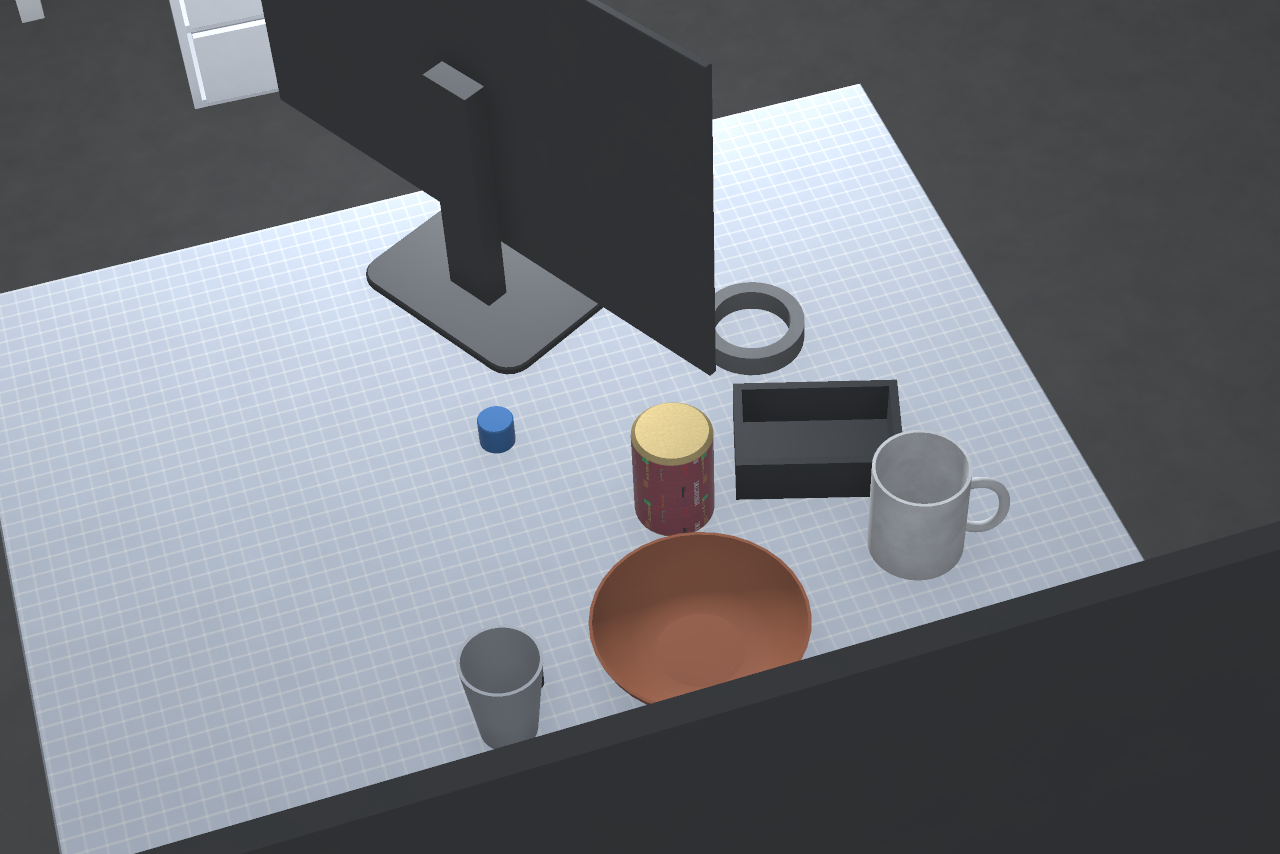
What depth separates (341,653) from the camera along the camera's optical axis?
206.1 centimetres

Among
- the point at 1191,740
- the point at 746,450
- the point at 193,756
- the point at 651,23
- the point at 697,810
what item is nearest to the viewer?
the point at 697,810

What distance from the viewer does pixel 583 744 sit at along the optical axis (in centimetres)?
135.5

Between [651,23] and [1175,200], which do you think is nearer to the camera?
[1175,200]

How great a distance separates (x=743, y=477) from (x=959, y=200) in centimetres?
150.2

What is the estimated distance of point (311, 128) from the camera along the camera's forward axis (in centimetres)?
369.1

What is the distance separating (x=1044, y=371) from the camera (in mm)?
3300

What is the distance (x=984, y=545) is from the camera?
2116 mm

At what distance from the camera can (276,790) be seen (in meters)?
1.970

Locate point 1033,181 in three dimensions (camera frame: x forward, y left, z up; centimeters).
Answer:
(355.6, -60.1, 37.5)

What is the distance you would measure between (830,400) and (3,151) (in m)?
1.944

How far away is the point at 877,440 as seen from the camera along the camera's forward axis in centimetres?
219.9

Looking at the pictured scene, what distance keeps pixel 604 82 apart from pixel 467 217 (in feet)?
0.992

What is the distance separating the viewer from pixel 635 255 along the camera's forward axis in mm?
2123

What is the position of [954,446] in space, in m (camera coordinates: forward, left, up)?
(2.061, -0.279, -0.017)

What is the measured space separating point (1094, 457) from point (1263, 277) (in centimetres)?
44.4

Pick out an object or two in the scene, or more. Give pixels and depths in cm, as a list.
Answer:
- cup (502, 672): 198.9 cm
- can (673, 468): 205.7 cm

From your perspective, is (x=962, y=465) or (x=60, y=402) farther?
(x=60, y=402)
